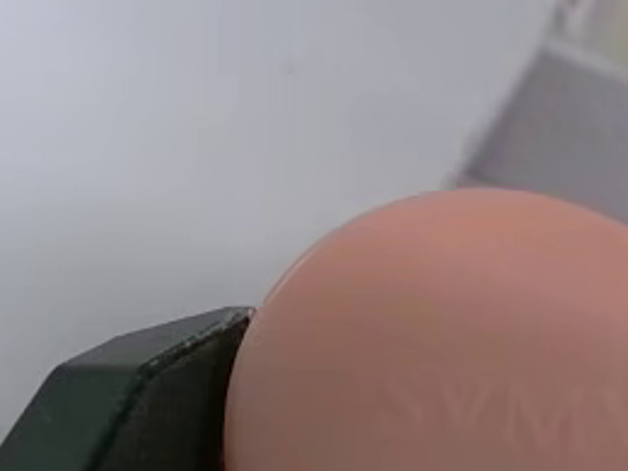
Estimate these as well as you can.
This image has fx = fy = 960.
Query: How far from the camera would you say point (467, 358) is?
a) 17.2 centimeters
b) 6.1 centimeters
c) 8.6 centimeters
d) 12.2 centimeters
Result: c
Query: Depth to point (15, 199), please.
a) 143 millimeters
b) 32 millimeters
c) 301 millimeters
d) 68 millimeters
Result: a
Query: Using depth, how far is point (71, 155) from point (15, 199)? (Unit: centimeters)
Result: 1.1 centimeters
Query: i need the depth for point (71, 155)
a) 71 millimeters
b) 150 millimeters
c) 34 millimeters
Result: b
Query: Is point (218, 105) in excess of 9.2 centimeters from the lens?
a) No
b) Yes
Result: b
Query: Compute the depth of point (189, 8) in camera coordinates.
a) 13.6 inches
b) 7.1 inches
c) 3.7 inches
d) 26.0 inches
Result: b
